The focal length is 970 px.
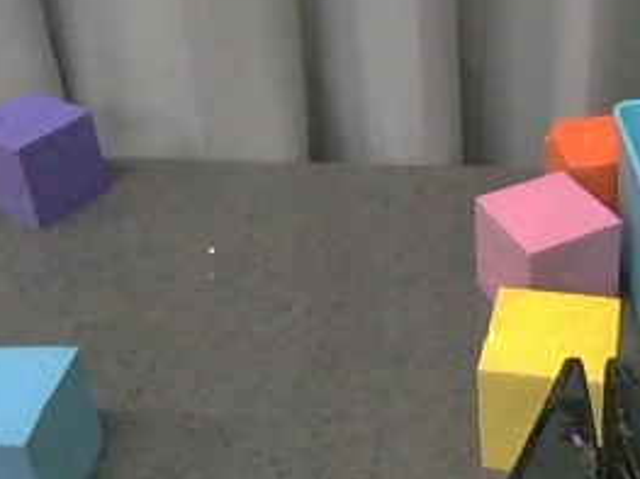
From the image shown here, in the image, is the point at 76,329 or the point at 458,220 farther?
the point at 458,220

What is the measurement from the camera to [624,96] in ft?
2.205

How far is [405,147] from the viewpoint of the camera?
2.276 feet

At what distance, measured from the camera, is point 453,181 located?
2.177ft

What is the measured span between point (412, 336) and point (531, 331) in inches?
4.51

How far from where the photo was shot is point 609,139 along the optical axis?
22.57 inches

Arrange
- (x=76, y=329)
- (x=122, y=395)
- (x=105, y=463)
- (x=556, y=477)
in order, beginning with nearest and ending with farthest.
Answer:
(x=556, y=477) < (x=105, y=463) < (x=122, y=395) < (x=76, y=329)

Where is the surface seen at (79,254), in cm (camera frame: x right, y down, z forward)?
(-14.6, 0.8, 63.5)

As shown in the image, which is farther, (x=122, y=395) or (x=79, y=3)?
(x=79, y=3)

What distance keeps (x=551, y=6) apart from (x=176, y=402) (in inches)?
13.93

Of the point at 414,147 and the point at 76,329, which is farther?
the point at 414,147

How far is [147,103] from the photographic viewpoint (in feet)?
2.356

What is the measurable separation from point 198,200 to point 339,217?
100mm

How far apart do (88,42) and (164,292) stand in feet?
0.714

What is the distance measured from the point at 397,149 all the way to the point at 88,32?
0.230m

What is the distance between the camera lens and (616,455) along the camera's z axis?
0.268ft

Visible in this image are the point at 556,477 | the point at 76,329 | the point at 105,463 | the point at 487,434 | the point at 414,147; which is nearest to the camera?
the point at 556,477

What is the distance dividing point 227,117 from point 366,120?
0.318ft

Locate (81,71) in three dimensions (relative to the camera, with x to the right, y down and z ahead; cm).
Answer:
(-16.8, -12.1, 72.4)

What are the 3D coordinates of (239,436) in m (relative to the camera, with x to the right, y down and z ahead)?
(-0.037, 0.094, 0.489)

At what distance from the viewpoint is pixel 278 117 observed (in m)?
0.697

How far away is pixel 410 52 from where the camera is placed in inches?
25.36

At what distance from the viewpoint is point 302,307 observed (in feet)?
1.856
